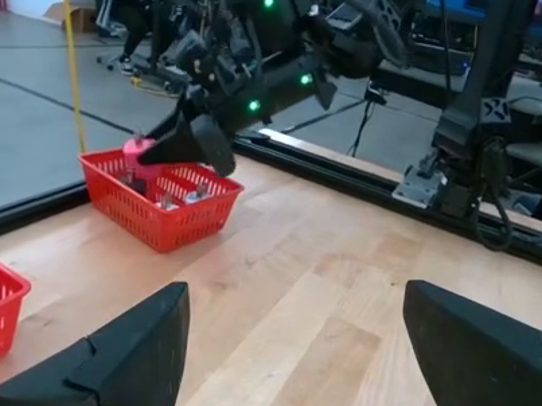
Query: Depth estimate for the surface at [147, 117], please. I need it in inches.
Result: about 138 inches
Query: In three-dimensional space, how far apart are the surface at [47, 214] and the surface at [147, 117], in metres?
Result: about 3.23 metres
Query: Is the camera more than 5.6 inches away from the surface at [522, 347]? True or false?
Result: false
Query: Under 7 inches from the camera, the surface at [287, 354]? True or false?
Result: false
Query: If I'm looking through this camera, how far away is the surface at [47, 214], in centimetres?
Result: about 45 centimetres
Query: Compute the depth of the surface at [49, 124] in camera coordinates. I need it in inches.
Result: about 118 inches
